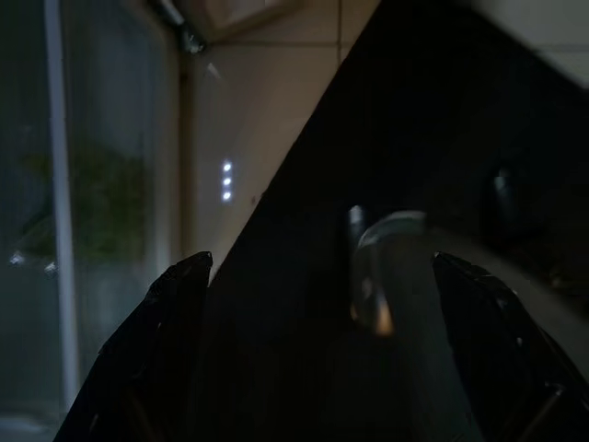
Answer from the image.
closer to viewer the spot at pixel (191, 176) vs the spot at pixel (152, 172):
the spot at pixel (152, 172)
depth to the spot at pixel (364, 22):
23.8 inches
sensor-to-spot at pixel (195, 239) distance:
24.7 inches
